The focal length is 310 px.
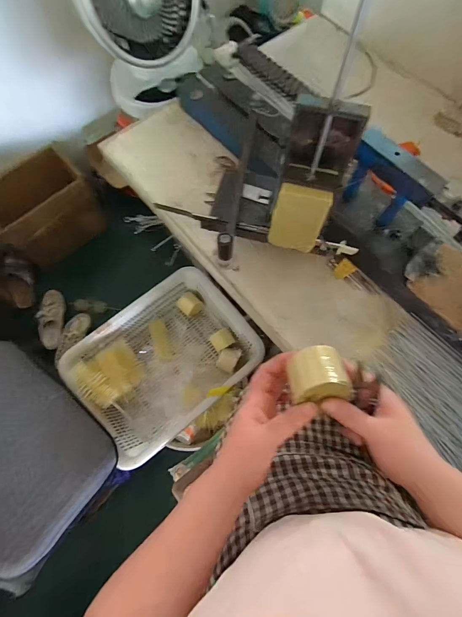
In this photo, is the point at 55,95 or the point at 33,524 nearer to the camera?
the point at 33,524

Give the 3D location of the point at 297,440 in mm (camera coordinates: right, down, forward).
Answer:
(102, 201, 467)

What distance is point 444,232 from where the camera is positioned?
468 millimetres

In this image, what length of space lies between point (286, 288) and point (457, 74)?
20.37 inches

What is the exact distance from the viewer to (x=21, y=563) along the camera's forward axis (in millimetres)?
529

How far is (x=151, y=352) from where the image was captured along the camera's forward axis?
2.702 ft

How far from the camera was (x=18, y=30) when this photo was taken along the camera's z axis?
0.927 m

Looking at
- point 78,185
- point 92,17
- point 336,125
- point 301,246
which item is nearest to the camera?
point 336,125

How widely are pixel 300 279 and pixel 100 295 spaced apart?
128.1 centimetres

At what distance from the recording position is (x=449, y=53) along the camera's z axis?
21.98 inches

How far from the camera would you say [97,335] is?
739mm

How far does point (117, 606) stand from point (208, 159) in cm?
63.0

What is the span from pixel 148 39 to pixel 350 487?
2.787 ft

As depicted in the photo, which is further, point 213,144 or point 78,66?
point 78,66

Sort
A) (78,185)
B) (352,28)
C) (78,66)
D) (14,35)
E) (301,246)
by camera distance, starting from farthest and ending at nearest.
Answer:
(78,185) > (78,66) > (14,35) > (352,28) > (301,246)

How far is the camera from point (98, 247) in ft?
4.673

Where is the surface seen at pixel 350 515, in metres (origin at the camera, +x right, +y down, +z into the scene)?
(0.104, 0.179, 0.267)

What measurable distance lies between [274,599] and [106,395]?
1.850 ft

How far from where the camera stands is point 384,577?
0.211 meters

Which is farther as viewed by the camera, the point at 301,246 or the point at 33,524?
the point at 33,524

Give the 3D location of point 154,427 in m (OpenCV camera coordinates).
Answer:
(-0.191, 0.299, 0.771)

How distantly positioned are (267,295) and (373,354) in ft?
0.583

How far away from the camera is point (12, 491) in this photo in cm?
56.0
